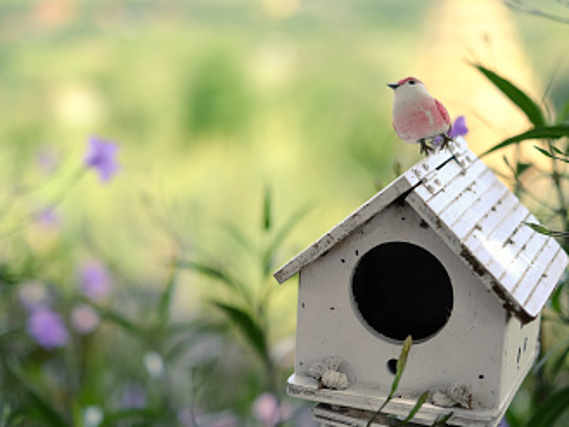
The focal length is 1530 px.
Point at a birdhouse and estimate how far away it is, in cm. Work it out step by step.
Location: (424, 294)
Opposite edges: (303, 398), (521, 204)
Size in pixels = √((521 − 303)² + (398 − 204)²) = 292 px
Physical size ≈ 17.8 cm
Depth = focal length × physical size ÷ size in pixels = 1530 × 17.8 ÷ 292 = 93.3 cm
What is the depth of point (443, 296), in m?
0.953
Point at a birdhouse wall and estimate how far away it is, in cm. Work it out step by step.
Location: (376, 350)
Opposite edges: (300, 279), (514, 367)
Size in pixels = √((514 − 300)² + (367 − 279)²) = 231 px
Physical size ≈ 14.1 cm
Depth = focal length × physical size ÷ size in pixels = 1530 × 14.1 ÷ 231 = 93.4 cm
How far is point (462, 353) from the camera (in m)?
0.918
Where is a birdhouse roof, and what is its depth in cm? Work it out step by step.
Location: (466, 229)
Opposite edges: (369, 201), (566, 256)
Size in pixels = √((566 − 369)² + (256 − 201)²) = 205 px
Physical size ≈ 12.3 cm
Depth = focal length × physical size ÷ size in pixels = 1530 × 12.3 ÷ 205 = 91.8 cm
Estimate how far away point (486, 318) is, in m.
0.911
